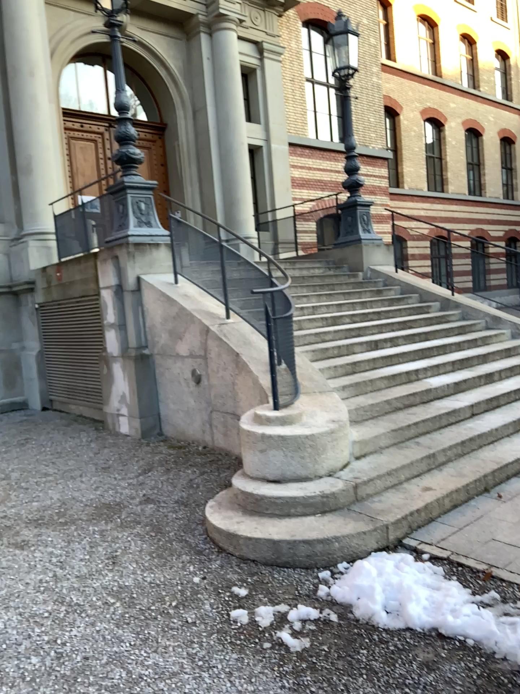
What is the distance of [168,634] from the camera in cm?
279

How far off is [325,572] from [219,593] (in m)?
0.61

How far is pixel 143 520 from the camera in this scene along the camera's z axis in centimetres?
412

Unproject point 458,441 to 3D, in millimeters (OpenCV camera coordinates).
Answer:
(1623, 836, 4715)

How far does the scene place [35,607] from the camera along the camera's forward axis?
10.1 feet

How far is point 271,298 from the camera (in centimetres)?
424

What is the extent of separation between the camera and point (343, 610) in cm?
289

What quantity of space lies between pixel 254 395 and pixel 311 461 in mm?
1059

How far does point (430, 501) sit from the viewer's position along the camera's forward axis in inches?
153

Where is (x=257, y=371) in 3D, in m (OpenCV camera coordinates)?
(-0.01, 0.27, 4.93)

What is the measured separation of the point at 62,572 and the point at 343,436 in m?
2.10

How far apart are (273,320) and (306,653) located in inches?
88.8

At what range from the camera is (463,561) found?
10.7ft

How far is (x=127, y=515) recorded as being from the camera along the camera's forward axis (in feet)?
13.9

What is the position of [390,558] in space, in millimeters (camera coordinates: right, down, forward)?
(746, 1245, 3285)

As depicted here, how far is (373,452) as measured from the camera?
437 centimetres

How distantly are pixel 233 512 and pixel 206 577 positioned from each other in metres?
0.58
